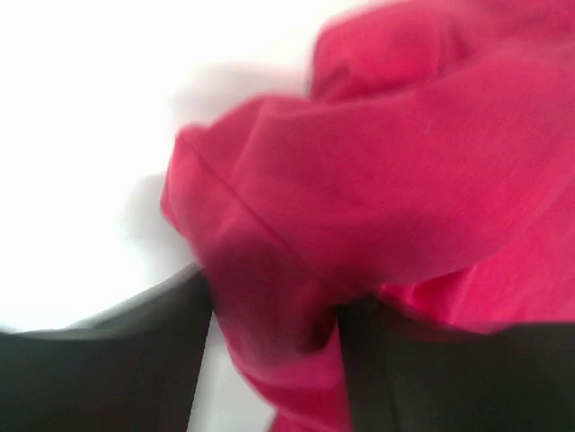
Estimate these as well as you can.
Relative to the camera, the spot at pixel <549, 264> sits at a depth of 231 millimetres.
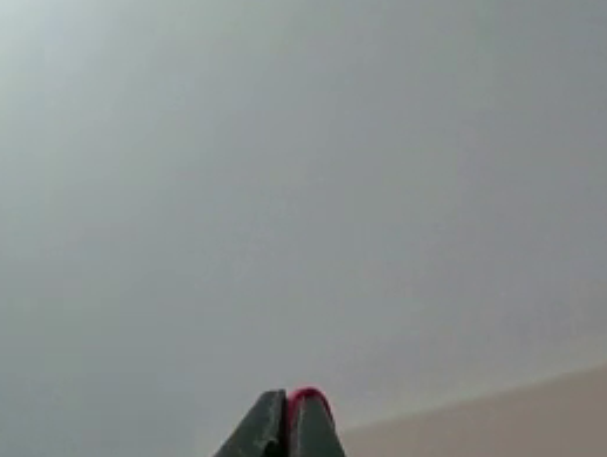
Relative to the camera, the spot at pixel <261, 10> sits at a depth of 1182 millimetres.
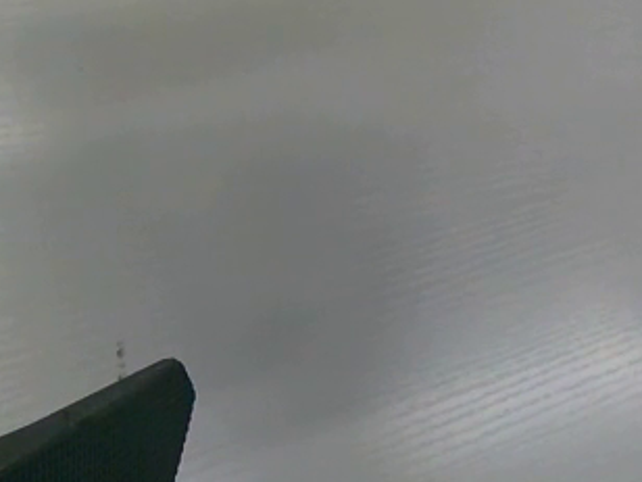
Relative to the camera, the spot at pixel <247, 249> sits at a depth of 290 millimetres.
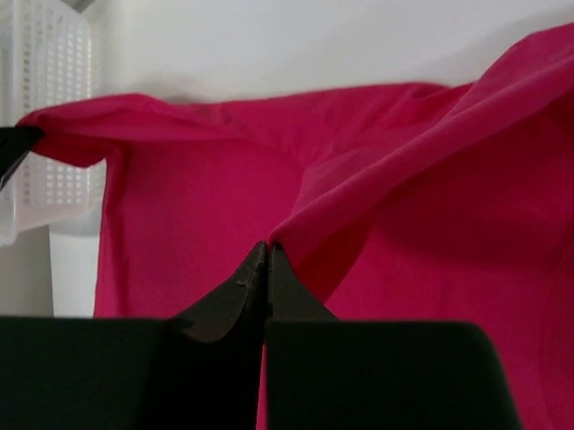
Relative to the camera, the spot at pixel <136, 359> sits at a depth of 33 millimetres.
